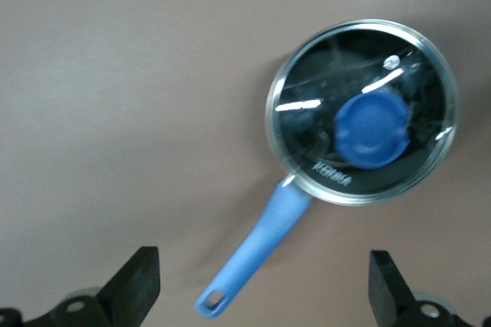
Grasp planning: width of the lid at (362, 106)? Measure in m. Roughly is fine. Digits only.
0.17
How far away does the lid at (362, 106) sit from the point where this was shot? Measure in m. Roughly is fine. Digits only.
0.28
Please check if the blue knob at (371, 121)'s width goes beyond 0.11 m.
no
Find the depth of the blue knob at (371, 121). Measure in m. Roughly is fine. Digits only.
0.28
